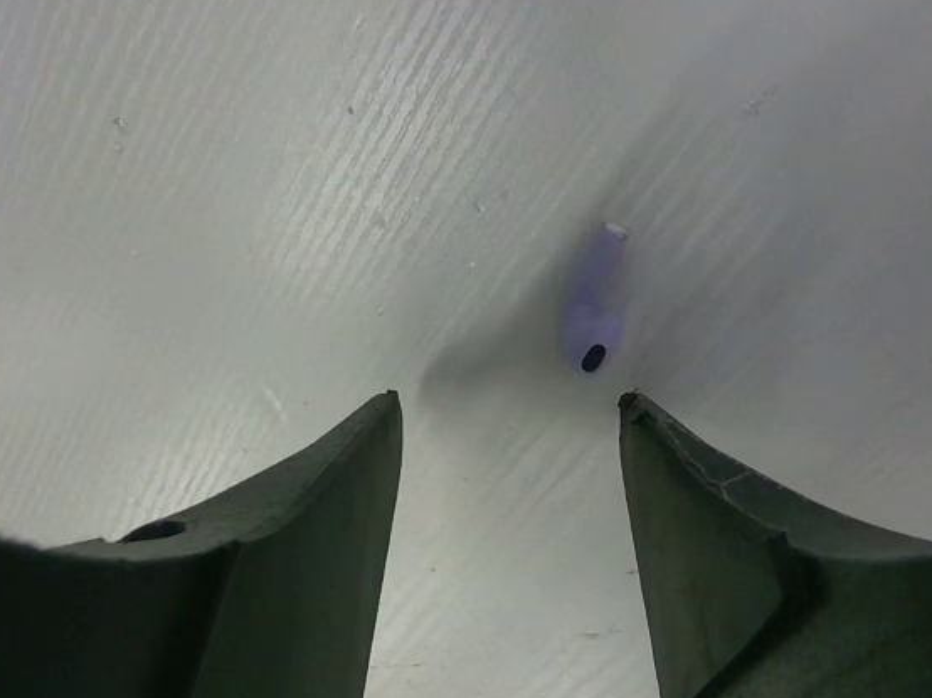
Gripper pointing at the purple earbud with under 1 centimetre of offset from its axis? Answer yes or no.
Answer:
no
I want to know how far the purple earbud is from the camera. (in cm) Don't use digits.
Answer:
fourteen centimetres
